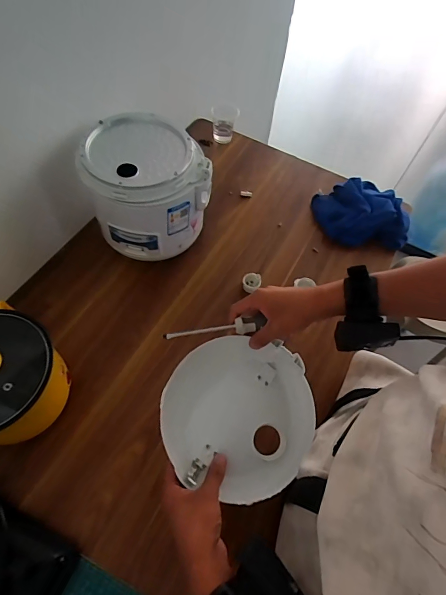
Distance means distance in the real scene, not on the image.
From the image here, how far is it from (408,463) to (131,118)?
25.96 inches

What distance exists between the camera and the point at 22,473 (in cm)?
51.0

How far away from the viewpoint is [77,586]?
45.3 centimetres

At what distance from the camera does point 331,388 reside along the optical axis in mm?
606

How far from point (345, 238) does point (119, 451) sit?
1.973ft

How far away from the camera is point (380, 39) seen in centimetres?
114.0

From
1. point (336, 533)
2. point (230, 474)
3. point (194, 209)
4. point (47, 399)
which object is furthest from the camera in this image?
point (194, 209)

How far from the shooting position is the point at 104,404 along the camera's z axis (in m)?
0.568

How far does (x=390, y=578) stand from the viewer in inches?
9.80

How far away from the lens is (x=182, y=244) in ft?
2.251

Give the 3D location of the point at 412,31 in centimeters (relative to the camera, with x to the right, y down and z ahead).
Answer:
(58.2, -81.6, 108.6)

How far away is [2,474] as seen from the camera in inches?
20.05

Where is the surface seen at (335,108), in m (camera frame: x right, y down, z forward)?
(0.473, -0.793, 1.482)

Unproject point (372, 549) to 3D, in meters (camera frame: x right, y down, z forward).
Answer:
(0.114, 0.192, 0.269)

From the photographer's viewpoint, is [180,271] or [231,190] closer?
[180,271]

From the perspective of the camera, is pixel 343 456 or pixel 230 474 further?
pixel 230 474

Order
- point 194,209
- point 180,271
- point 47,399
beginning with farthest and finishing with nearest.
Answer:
1. point 180,271
2. point 194,209
3. point 47,399

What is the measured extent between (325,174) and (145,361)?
25.54 inches

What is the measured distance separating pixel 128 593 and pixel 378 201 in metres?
0.810

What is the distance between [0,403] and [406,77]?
5.094 feet

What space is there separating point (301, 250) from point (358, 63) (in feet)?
3.103

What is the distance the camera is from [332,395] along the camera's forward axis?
605 mm

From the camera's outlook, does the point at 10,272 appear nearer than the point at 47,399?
No
